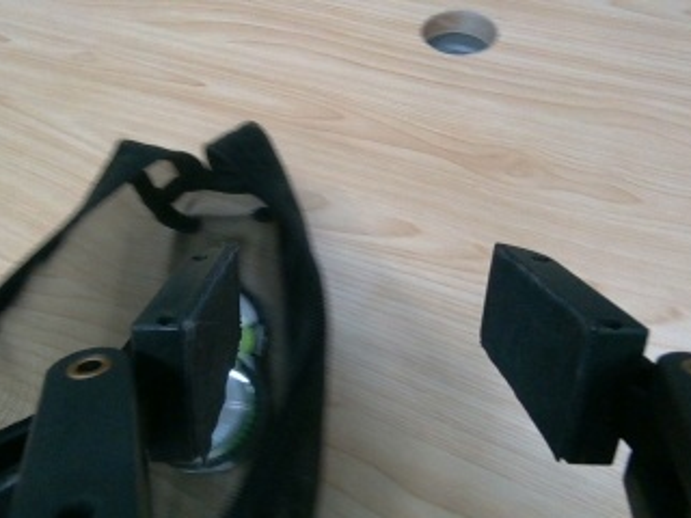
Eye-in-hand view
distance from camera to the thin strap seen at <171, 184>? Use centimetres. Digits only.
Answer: 21.6
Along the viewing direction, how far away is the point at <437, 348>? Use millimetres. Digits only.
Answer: 205
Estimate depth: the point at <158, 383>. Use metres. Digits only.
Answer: 0.072
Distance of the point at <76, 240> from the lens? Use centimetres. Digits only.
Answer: 24.0
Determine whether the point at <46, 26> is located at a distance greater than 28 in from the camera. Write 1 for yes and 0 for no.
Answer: 0
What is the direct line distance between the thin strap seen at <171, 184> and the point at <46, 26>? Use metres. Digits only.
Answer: 0.248
